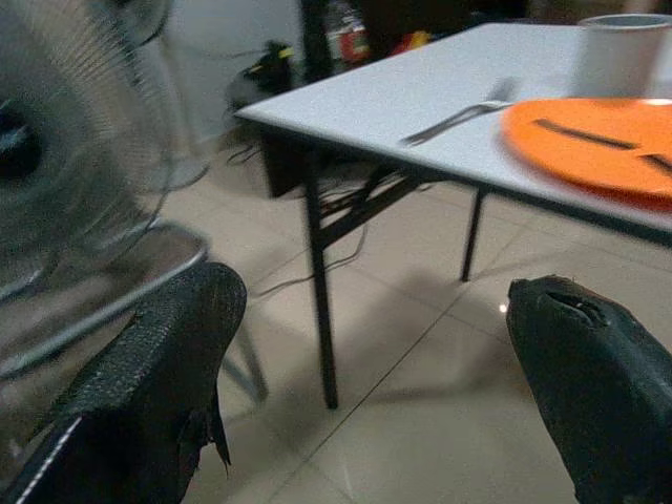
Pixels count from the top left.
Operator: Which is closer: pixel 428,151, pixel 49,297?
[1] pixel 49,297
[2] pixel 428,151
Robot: 2
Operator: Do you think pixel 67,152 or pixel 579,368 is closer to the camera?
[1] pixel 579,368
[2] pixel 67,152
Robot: 1
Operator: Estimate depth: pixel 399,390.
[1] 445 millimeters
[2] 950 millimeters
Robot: 2
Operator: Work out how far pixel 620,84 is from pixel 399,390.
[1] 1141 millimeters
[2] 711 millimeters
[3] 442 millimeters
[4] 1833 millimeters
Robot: 2
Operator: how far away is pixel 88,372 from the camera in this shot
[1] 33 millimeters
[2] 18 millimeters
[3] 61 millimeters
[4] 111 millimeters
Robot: 3
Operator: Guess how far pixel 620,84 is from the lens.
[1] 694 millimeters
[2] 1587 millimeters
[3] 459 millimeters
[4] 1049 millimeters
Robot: 3
